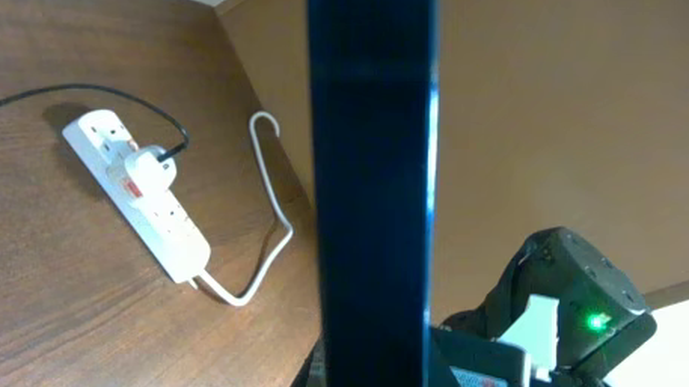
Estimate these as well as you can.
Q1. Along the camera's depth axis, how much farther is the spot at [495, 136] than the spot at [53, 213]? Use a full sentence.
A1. Depth-wise, the spot at [495, 136] exceeds the spot at [53, 213] by 13.8 inches.

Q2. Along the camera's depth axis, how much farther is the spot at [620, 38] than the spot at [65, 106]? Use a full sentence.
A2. Depth-wise, the spot at [620, 38] exceeds the spot at [65, 106] by 7.7 inches.

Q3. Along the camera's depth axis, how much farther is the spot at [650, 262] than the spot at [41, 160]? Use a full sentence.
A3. Depth-wise, the spot at [650, 262] exceeds the spot at [41, 160] by 11.2 inches.

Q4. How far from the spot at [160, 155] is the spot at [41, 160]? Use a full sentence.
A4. The distance from the spot at [41, 160] to the spot at [160, 155] is 4.2 inches.

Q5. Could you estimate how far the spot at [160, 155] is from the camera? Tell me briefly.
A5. The camera depth at the spot at [160, 155] is 21.2 inches.

